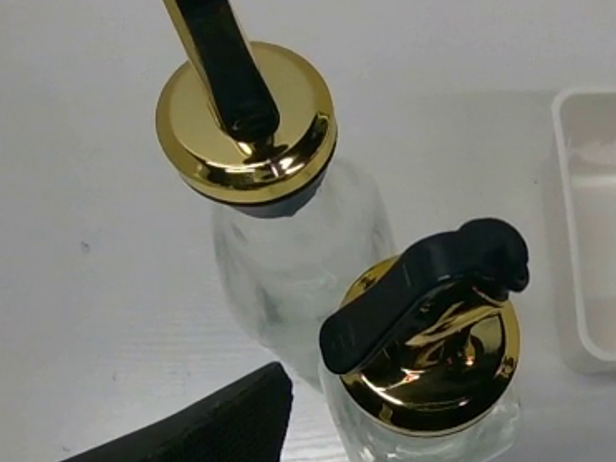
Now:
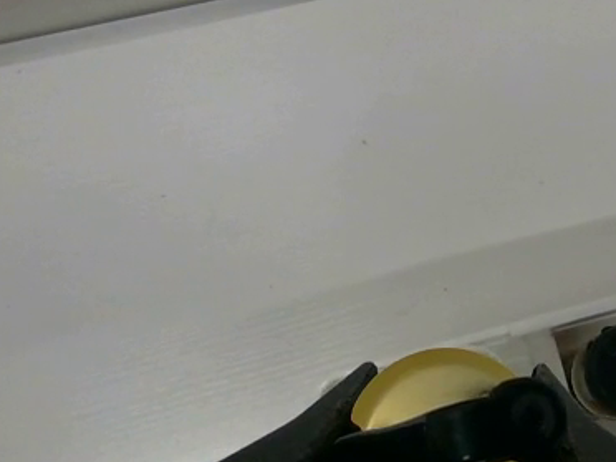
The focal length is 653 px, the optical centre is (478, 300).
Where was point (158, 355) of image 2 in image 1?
[374, 111]
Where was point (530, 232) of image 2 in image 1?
out of view
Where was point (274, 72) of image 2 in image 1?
out of view
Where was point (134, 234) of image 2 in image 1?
[369, 15]
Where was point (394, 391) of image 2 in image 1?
moved
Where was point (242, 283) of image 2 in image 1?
[455, 71]
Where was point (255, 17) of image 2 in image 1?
out of view
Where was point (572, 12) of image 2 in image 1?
out of view
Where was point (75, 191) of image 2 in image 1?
out of view
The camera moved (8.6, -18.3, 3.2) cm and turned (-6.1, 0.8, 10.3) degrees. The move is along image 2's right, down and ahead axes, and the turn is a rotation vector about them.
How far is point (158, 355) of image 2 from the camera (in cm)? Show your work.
Match in image 1: (374, 111)
Lens distortion: small
Without the rotation = (374, 111) rotated by (6.1, -0.8, -10.3) degrees = (321, 56)
Shift in y = 56 - 355 = -299 px
Pixels from centre = 56 - 300 = -244 px
Depth = (focal length × move down - pixels from centre × move ahead) / shift = (653 × (-18.3) - (-244) × 3.2) / (-299) = (-11949.9 - (-780.8)) / (-299) = -11169.1 / (-299) = 37.4 cm
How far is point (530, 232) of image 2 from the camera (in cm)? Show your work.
Match in image 1: out of view, so can't triangulate
Depth ≈ 40.2 cm
